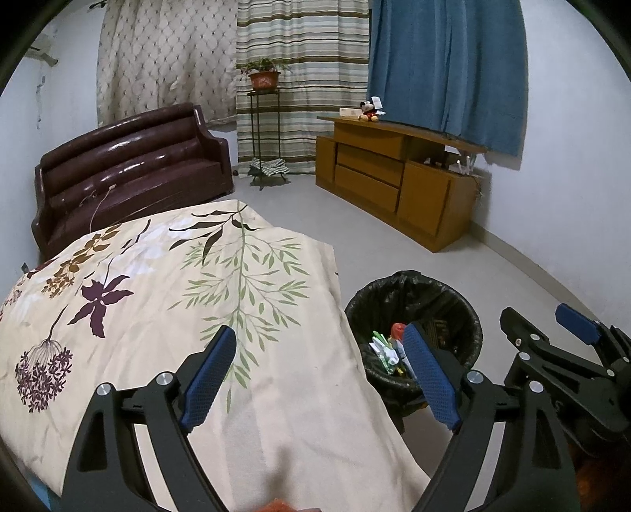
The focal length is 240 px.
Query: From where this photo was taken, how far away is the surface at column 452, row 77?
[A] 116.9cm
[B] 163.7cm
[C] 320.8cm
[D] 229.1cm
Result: [A]
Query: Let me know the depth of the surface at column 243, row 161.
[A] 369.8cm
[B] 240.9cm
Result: [B]
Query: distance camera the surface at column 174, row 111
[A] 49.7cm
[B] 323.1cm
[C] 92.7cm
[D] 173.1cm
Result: [D]
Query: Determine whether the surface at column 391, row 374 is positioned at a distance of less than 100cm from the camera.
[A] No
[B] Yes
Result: [B]
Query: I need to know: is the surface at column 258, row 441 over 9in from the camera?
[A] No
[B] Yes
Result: [A]
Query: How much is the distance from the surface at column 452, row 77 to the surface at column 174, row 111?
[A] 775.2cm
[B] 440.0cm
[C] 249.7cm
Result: [C]
